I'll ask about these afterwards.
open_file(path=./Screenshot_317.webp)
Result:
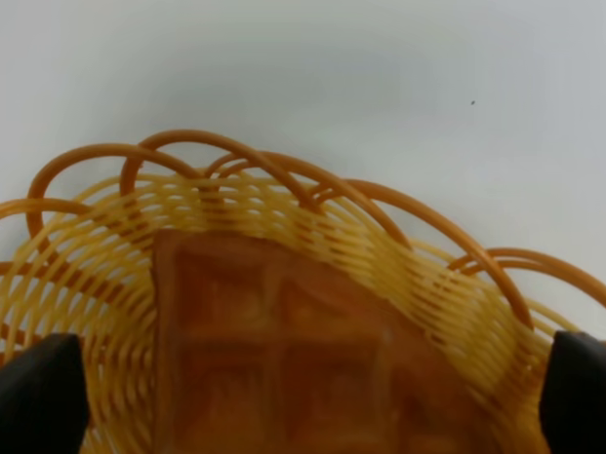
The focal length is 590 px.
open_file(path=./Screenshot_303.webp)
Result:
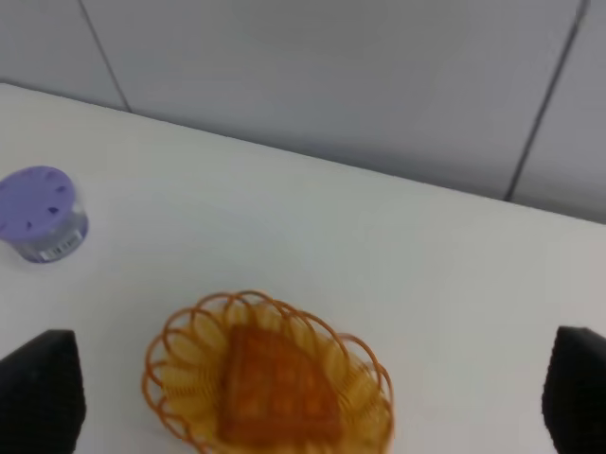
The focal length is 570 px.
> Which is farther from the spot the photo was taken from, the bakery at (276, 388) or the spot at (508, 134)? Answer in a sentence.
Depth comparison of the bakery at (276, 388) and the spot at (508, 134): the farther is the spot at (508, 134).
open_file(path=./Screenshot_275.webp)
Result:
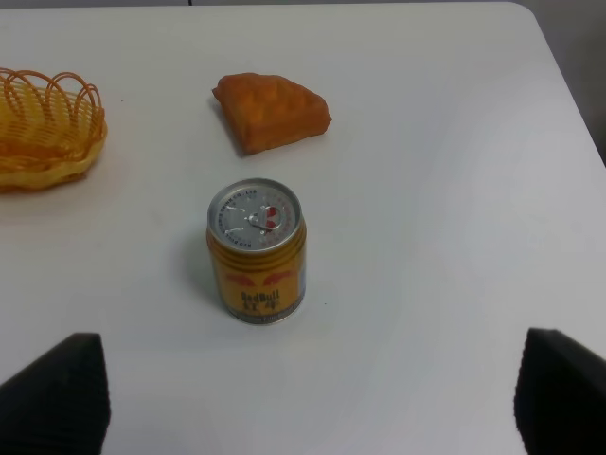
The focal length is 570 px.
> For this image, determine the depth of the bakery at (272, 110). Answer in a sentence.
The z-distance from the camera to the bakery at (272, 110) is 50.3 centimetres.
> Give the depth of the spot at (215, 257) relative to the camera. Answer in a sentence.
Looking through the camera, the spot at (215, 257) is about 36.1 centimetres away.
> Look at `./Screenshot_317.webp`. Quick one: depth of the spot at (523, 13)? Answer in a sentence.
Measured from the camera, the spot at (523, 13) is 19.1 centimetres away.
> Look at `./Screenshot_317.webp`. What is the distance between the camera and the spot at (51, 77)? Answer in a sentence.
The spot at (51, 77) sits 20.9 centimetres from the camera.
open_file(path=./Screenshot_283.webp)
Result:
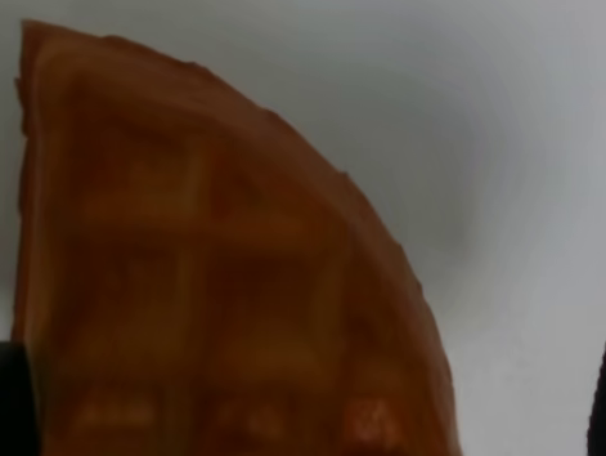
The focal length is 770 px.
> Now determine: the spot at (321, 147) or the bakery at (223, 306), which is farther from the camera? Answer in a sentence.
Comparing the spot at (321, 147) with the bakery at (223, 306), the object at greater depth is the spot at (321, 147).
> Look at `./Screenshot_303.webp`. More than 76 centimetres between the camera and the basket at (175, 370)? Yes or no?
no
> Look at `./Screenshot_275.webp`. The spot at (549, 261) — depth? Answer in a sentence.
In camera coordinates, the spot at (549, 261) has a depth of 44.6 centimetres.
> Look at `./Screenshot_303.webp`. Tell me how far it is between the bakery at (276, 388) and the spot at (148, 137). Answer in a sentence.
The distance of the bakery at (276, 388) from the spot at (148, 137) is about 33.3 centimetres.
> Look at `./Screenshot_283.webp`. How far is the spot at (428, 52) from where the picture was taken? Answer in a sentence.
The depth of the spot at (428, 52) is 15.8 centimetres.
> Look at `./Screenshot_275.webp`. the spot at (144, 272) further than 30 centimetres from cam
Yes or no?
yes
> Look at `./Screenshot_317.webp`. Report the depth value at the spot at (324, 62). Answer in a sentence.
The spot at (324, 62) appears at a camera distance of 19.6 centimetres.
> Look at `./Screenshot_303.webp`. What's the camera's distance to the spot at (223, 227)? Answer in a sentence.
The spot at (223, 227) has a depth from the camera of 53.0 centimetres.
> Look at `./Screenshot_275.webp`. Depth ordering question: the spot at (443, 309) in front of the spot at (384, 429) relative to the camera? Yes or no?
no
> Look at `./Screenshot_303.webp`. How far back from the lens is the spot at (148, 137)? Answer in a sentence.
The distance between the lens and the spot at (148, 137) is 60.6 centimetres.
